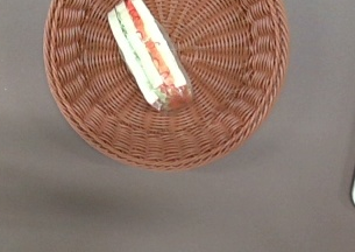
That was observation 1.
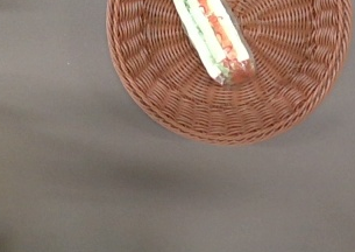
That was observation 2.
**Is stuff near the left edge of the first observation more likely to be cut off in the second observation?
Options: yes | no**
no

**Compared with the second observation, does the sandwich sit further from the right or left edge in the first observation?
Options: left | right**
right

